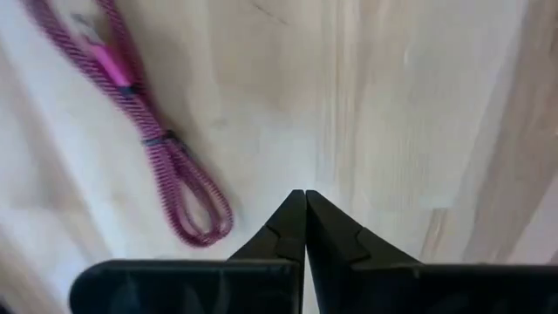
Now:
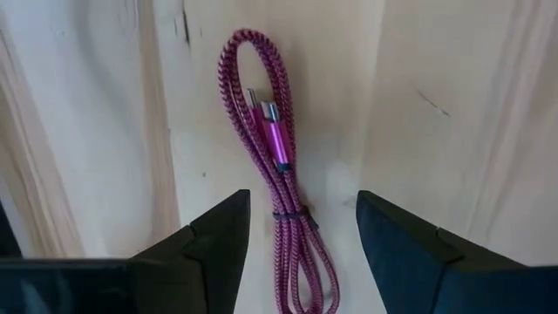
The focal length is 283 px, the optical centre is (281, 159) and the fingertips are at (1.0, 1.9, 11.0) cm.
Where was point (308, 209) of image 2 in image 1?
[175, 134]
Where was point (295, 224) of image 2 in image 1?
[165, 149]
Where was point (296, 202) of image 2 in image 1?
[158, 127]
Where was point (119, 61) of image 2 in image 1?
out of view
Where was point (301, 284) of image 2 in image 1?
[194, 208]
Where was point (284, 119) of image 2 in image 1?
[116, 43]
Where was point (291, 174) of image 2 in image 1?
[142, 98]
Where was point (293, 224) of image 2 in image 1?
[163, 149]
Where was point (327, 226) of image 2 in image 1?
[203, 150]
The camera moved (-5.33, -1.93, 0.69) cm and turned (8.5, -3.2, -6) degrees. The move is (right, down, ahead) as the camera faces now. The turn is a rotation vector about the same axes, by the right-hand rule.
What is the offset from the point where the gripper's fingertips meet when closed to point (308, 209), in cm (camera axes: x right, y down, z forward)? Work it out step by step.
Same point in image 1: (175, 134)
Lens distortion: small
With the camera's turn undone = (175, 134) rotated by (-8.5, 3.2, 6) degrees = (194, 166)
Parallax in x = 194 - 308 = -114 px
Pixels from centre = 194 - 281 = -87 px
Depth = (focal length * move right - pixels from centre * move ahead) / parallax = (283 * (-5.33) - (-87) * 0.69) / (-114) = (-1508.39 - (-60.03)) / (-114) = -1448.36 / (-114) = 12.7 cm
Right of the camera = (x - centre x) * depth / focal length = (308 - 281) * 12.7 / 283 = 1.2 cm
Down from the camera = (y - centre y) * depth / focal length = (209 - 159) * 12.7 / 283 = 2.2 cm
From the fingertips = (right, down, depth) - fingertips = (1.2, 2.2, 12.7) - (1.0, 1.9, 11.0) = (0.2, 0.3, 1.7) cm
Between the fingers? no
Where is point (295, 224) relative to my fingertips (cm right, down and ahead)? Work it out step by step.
Same point in image 1: (165, 149)
Lens distortion: small
With the camera's turn undone = (165, 149) rotated by (-8.5, 3.2, 6) degrees = (182, 180)
Parallax in x = 182 - 295 = -113 px
Pixels from centre = 182 - 281 = -99 px
Depth = (focal length * move right - pixels from centre * move ahead) / parallax = (283 * (-5.33) - (-99) * 0.69) / (-113) = (-1508.39 - (-68.31)) / (-113) = -1440.08 / (-113) = 12.7 cm
Right of the camera = (x - centre x) * depth / focal length = (295 - 281) * 12.7 / 283 = 0.6 cm
Down from the camera = (y - centre y) * depth / focal length = (224 - 159) * 12.7 / 283 = 2.9 cm
From the fingertips = (right, down, depth) - fingertips = (0.6, 2.9, 12.7) - (1.0, 1.9, 11.0) = (-0.4, 1.0, 1.7) cm
Between the fingers? maybe
